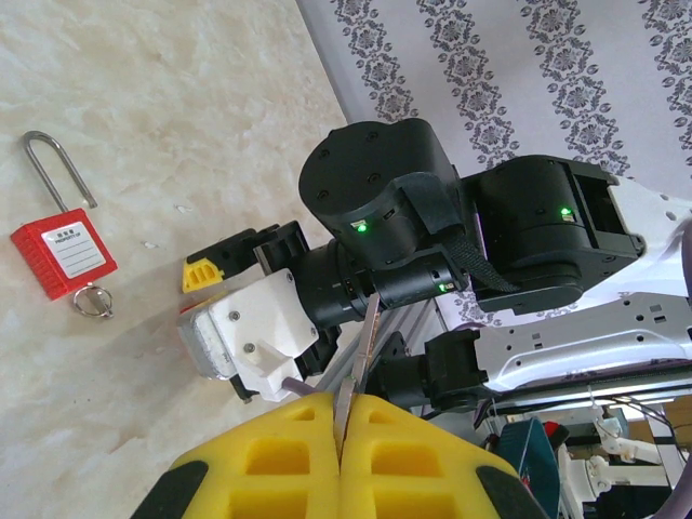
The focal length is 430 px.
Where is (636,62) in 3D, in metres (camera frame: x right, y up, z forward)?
(0.424, 0.286, 0.600)

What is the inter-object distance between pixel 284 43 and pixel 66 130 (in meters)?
0.416

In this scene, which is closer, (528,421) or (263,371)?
(263,371)

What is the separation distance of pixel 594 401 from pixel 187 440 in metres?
0.660

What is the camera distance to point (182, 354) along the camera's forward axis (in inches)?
12.71

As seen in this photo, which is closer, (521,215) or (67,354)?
(521,215)

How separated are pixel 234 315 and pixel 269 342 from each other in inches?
1.06

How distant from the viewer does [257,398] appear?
375 millimetres

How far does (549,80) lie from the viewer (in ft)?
2.127

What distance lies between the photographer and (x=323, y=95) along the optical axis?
68.7cm

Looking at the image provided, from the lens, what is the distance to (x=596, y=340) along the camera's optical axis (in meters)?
0.400

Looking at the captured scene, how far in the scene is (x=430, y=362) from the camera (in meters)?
0.503

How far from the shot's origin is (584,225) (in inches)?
8.81

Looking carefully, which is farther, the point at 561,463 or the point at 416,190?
the point at 561,463

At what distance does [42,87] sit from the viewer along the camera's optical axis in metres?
0.291

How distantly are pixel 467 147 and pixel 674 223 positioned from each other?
514 millimetres

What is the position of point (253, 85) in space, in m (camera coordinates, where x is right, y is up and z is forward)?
(-0.104, 0.216, 0.518)

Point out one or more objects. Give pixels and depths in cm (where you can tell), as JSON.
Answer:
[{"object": "small metal ring", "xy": [93, 302]}, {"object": "steel shackle", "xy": [55, 173], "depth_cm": 28.2}]
